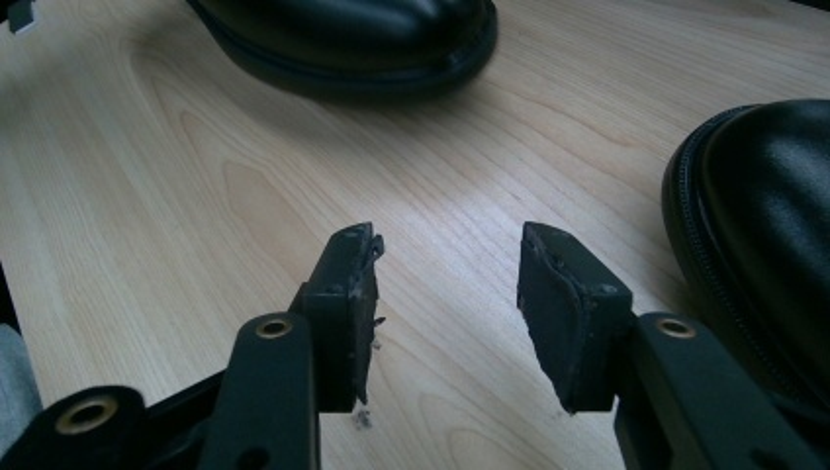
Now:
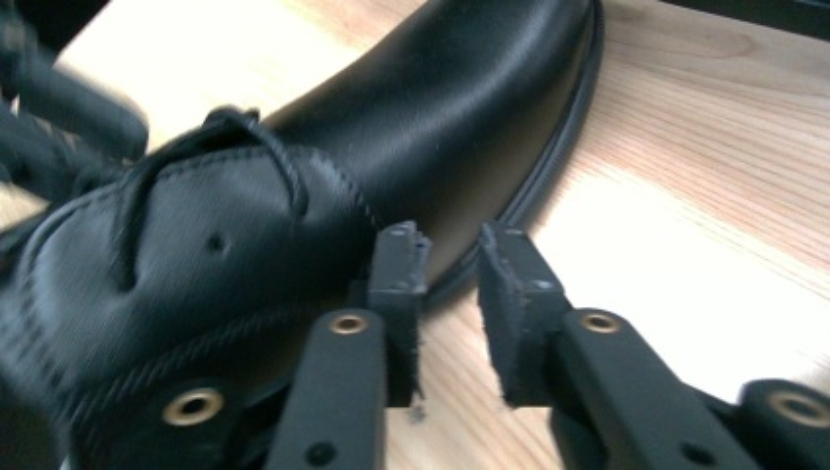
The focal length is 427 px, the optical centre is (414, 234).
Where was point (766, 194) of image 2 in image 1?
[654, 68]
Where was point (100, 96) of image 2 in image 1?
out of view
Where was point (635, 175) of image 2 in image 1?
[567, 54]
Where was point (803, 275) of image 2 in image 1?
[670, 114]
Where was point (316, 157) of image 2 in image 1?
out of view
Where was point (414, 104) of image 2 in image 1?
out of view
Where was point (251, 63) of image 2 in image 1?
out of view
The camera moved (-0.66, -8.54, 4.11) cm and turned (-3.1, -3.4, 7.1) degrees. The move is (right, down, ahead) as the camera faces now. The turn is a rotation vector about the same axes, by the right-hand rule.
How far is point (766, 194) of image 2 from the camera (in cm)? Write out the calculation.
Match in image 1: (654, 68)
Lens distortion: small
Without the rotation = (654, 68) rotated by (3.1, 3.4, -7.1) degrees = (670, 2)
Shift in y = 2 - 194 = -192 px
Pixels from centre = 2 - 234 = -232 px
Depth = (focal length * move down - pixels from centre * move ahead) / shift = (427 * (-8.54) - (-232) * 4.11) / (-192) = (-3646.58 - (-953.52)) / (-192) = -2693.06 / (-192) = 14.0 cm
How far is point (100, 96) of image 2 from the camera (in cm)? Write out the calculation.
Match in image 1: out of view, so can't triangulate
Depth by eye: about 13.6 cm
